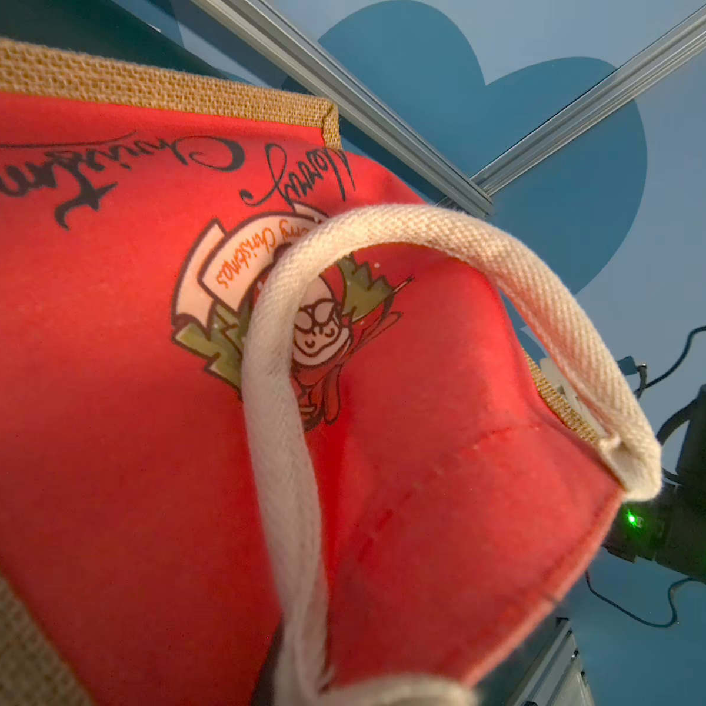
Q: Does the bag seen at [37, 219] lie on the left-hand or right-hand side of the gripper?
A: left
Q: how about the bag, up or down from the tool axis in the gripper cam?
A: up
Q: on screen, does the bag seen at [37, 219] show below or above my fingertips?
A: above
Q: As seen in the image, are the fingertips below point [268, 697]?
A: no
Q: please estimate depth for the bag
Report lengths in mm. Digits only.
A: 106
